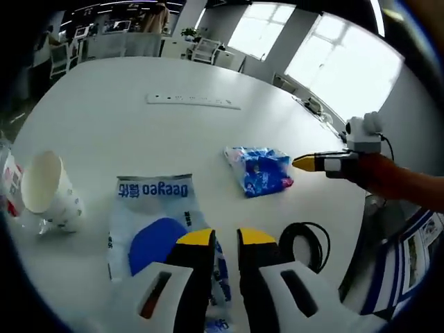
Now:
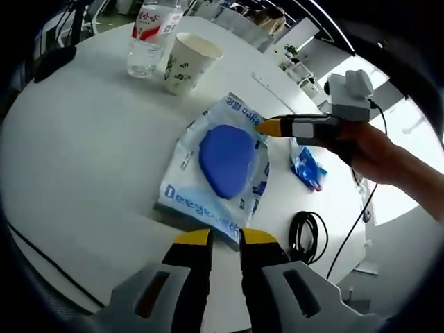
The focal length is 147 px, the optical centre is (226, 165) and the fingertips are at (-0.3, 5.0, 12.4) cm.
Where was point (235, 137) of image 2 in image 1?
[159, 232]
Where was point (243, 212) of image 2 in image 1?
[219, 306]
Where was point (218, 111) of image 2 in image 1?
[121, 218]
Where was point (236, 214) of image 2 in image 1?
[214, 312]
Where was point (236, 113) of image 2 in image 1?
[139, 200]
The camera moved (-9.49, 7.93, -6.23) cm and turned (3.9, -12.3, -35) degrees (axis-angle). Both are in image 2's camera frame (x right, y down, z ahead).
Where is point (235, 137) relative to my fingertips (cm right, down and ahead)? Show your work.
Match in image 1: (159, 232)
Lens distortion: too large to triangulate
Depth by eye ≈ 20.4 cm
Right of the camera = (x − centre x) × depth / focal length = (235 − 226) × 20.4 / 147 = 1.2 cm
Down from the camera = (y − centre y) × depth / focal length = (137 − 165) × 20.4 / 147 = -3.9 cm
Offset = (right, down, depth) − fingertips = (1.2, -3.9, 20.4) − (-0.3, 5.0, 12.4) = (1.5, -8.9, 8.0) cm
Is that point where the fingertips would close? no
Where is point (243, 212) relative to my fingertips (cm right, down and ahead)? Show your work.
Match in image 1: (219, 306)
Lens distortion: too large to triangulate
Depth by eye ≈ 16.3 cm
Right of the camera ≈ 2.0 cm
Down from the camera ≈ 5.5 cm
Offset = (right, down, depth) − fingertips = (2.0, 5.5, 16.3) − (-0.3, 5.0, 12.4) = (2.3, 0.5, 3.9) cm
Is that point where the fingertips would close? no
